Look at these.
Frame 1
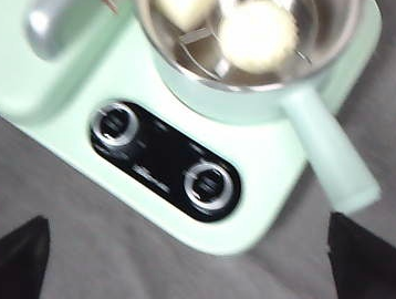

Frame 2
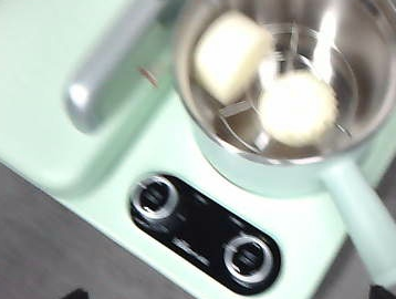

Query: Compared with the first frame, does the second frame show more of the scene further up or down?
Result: up
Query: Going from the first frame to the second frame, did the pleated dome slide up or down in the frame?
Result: down
